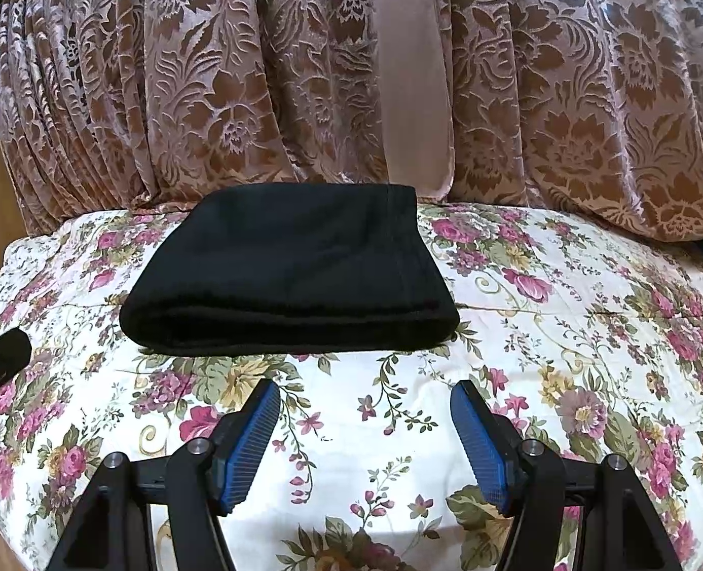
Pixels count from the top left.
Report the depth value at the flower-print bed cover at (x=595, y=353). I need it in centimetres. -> about 24.0 centimetres
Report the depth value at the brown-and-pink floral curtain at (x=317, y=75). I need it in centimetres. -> about 37.5 centimetres
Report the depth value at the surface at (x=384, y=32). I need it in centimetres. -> about 32.6 centimetres
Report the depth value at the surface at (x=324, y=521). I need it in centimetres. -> about 14.2 centimetres
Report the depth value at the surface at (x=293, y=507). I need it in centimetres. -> about 14.9 centimetres
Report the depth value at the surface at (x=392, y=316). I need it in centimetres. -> about 22.9 centimetres
